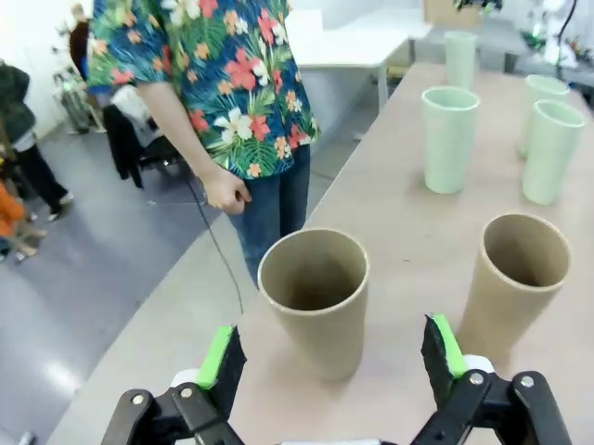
1. What distance separates point x=36, y=275 from the camera?
6.5 feet
2. Would you say point x=116, y=184 sits under 5 feet away from the camera?
no
3. closest to cam between point x=18, y=193 and point x=273, y=62?
point x=273, y=62
4. From this vantage point, how far off is point x=44, y=148?
14.0 feet
5. How far away from the viewer does point x=290, y=32 sit?
4.4 feet
6. how far is point x=116, y=184 from point x=18, y=193 in real life
4.6 feet
7. What's the depth of point x=562, y=278 in this frame?
0.7 feet
